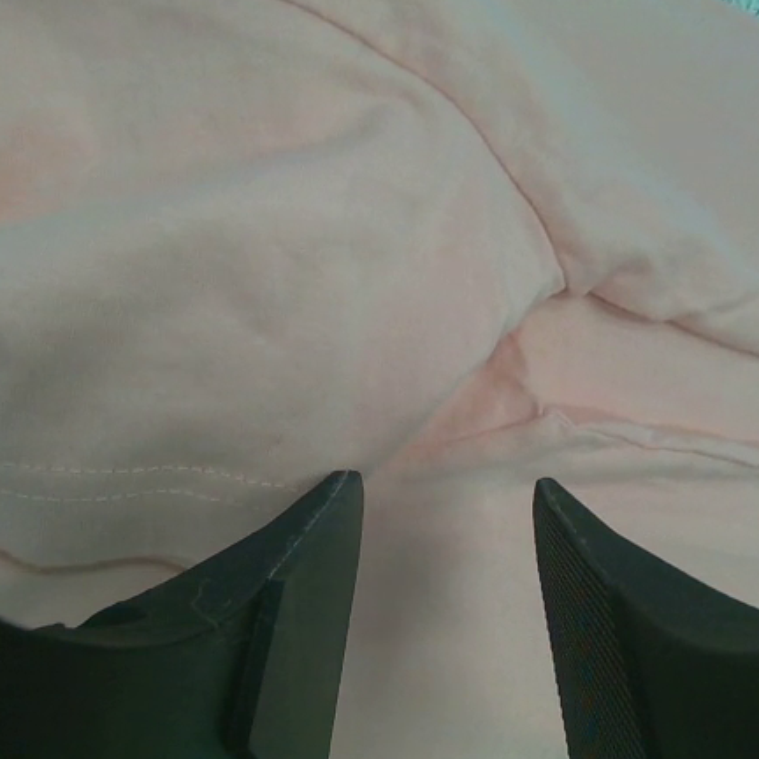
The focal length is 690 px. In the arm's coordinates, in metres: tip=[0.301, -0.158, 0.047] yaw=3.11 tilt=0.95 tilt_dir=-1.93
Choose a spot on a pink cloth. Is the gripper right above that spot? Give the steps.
Pink cloth: pixel (455, 239)
Spot straight below the gripper: (404, 481)
Offset right in the image ≈ 0.007 m
Offset up in the image ≈ 0.057 m
Image right, in the arm's axes = (cos(yaw), sin(yaw)) = (cos(3.11), sin(3.11)) = (-1.000, 0.032)
Image up, in the arm's axes = (-sin(yaw), cos(yaw)) = (-0.032, -1.000)
Move = offset right × image right + offset up × image up = 0.007 × (-1.000, 0.032) + 0.057 × (-0.032, -1.000) = (-0.009, -0.057) m
New position = tip + move = (0.301, -0.158) + (-0.009, -0.057) = (0.292, -0.215) m
Distance to move = √((-0.009)² + (-0.057)²) = 0.058 m
Lined up (within 0.02 m)? 0.058 ≥ 0.02, so no
